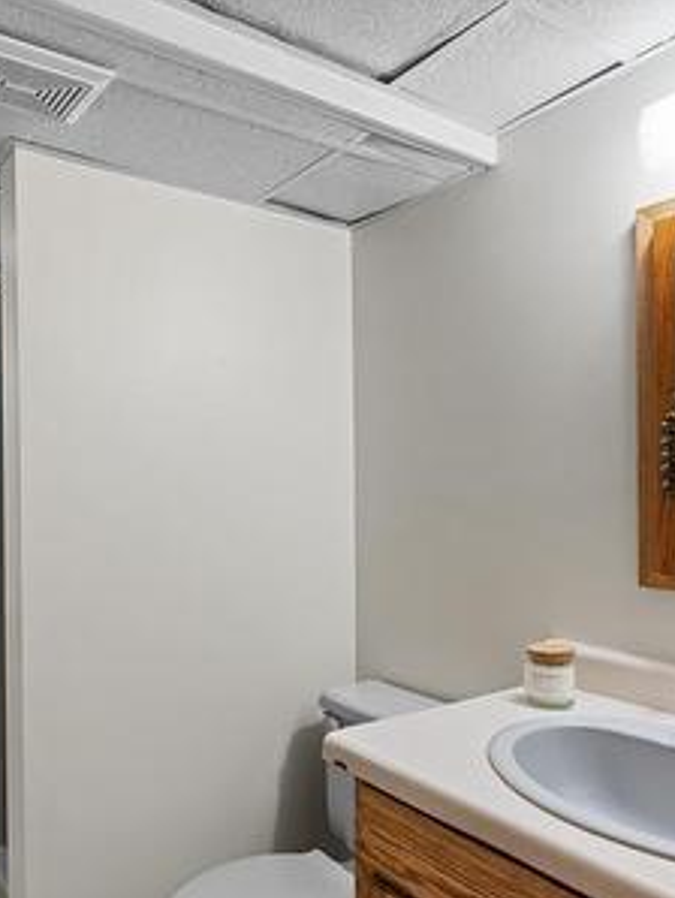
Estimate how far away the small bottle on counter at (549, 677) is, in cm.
137.6
